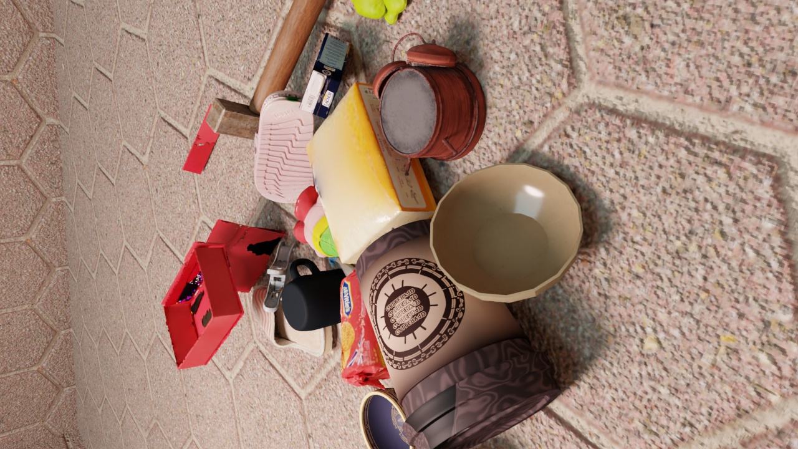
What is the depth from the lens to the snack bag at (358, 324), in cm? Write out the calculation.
Edge pixels: (346, 276), (382, 388)
Real size parallel to the image plane ≈ 16.3 cm
Apparent size = √((382 − 346)² + (388 − 276)²) = 118 px
Focal length ≈ 570 px
Distance from the camera = focal length × real size / apparent size = 570 × 16.3 / 118 = 78.7 cm
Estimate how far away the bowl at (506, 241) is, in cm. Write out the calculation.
Edge pixels: (430, 231), (583, 231)
Real size parallel to the image plane ≈ 15.8 cm
Apparent size = 583 − 430 = 153 px
Distance from the camera = focal length × real size / apparent size = 570 × 15.8 / 153 = 58.9 cm
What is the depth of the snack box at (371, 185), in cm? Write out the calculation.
Edge pixels: (349, 88), (429, 218)
Real size parallel to the image plane ≈ 20.3 cm
Apparent size = √((429 − 349)² + (218 − 88)²) = 153 px
Distance from the camera = focal length × real size / apparent size = 570 × 20.3 / 153 = 75.6 cm
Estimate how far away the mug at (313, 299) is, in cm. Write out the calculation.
Edge pixels: (307, 258), (307, 331)
Real size parallel to the image plane ≈ 11.4 cm
Apparent size = 331 − 258 = 73 px
Distance from the camera = focal length × real size / apparent size = 570 × 11.4 / 73 = 89.0 cm
